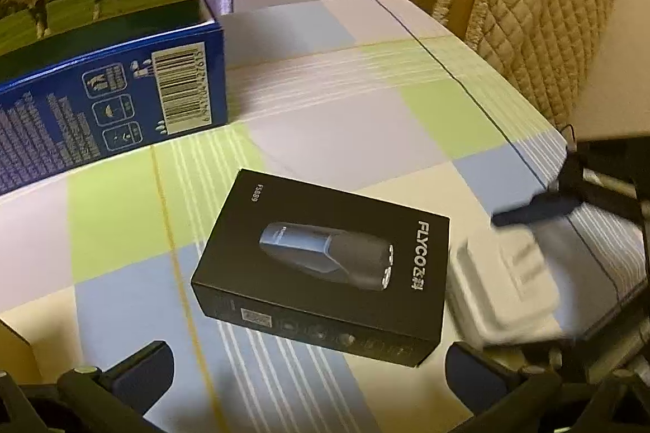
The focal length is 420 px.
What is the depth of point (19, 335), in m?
0.194
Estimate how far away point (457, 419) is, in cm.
21.1
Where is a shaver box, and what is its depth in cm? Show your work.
Position in the image: (345, 271)
Opposite edges: (208, 239), (444, 295)
Size in pixels = sqrt((444 - 208)^2 + (295 - 239)^2) = 243 px
Actual size ≈ 12.5 cm
Depth = focal length * actual size / size in pixels = 420 * 12.5 / 243 = 21.6 cm
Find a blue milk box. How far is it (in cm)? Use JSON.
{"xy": [47, 34], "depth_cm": 19.1}
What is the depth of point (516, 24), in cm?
49.4
